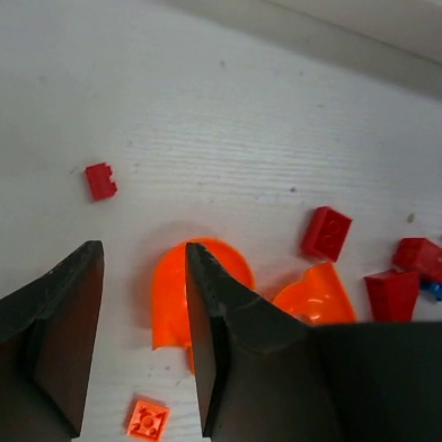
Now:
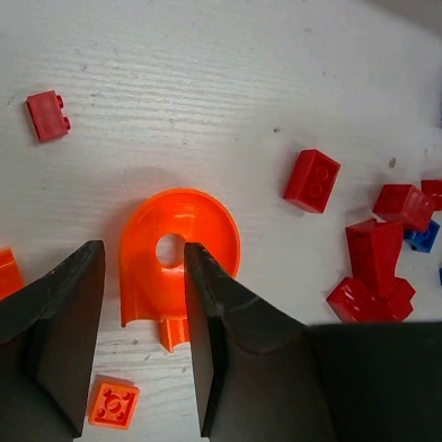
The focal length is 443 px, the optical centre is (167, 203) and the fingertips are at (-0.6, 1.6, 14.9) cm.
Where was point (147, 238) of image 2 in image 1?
[175, 278]
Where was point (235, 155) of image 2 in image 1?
[255, 211]
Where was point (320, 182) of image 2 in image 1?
[333, 234]
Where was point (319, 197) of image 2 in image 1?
[332, 248]
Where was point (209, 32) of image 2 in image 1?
[232, 111]
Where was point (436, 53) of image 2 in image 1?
out of view
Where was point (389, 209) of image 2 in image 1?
[405, 260]
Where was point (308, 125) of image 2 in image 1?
[324, 186]
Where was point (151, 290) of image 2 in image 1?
[179, 321]
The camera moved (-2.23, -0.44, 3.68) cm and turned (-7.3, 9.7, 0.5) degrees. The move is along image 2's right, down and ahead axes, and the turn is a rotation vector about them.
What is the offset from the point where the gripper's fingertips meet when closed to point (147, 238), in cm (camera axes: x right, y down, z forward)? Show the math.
Match in image 1: (175, 278)
Lens distortion: small
Without the rotation = (175, 278) rotated by (7.3, -9.7, -0.5) degrees = (100, 222)
Parallax in x = 100 - 147 = -47 px
Pixels from centre = 100 - 167 = -67 px
Depth = (focal length * move right - pixels from centre * move ahead) / parallax = (443 * (-2.23) - (-67) * 3.68) / (-47) = (-987.89 - (-246.56)) / (-47) = -741.33 / (-47) = 15.8 cm
Right of the camera = (x - centre x) * depth / focal length = (147 - 167) * 15.8 / 443 = -0.7 cm
Down from the camera = (y - centre y) * depth / focal length = (238 - 203) * 15.8 / 443 = 1.2 cm
Offset = (right, down, depth) - fingertips = (-0.7, 1.2, 15.8) - (-0.6, 1.6, 14.9) = (-0.1, -0.4, 0.9) cm
Would the fingertips close on that exact spot? maybe
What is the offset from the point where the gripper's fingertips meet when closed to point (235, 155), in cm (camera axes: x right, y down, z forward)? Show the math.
Match in image 1: (255, 211)
Lens distortion: small
Without the rotation = (255, 211) rotated by (7.3, -9.7, -0.5) degrees = (179, 154)
Parallax in x = 179 - 235 = -56 px
Pixels from centre = 179 - 167 = 12 px
Depth = (focal length * move right - pixels from centre * move ahead) / parallax = (443 * (-2.23) - 12 * 3.68) / (-56) = (-987.89 - 44.16) / (-56) = -1032.05 / (-56) = 18.4 cm
Right of the camera = (x - centre x) * depth / focal length = (235 - 167) * 18.4 / 443 = 2.8 cm
Down from the camera = (y - centre y) * depth / focal length = (155 - 203) * 18.4 / 443 = -2.0 cm
Offset = (right, down, depth) - fingertips = (2.8, -2.0, 18.4) - (-0.6, 1.6, 14.9) = (3.4, -3.6, 3.5) cm
Would the fingertips close on that exact spot? no
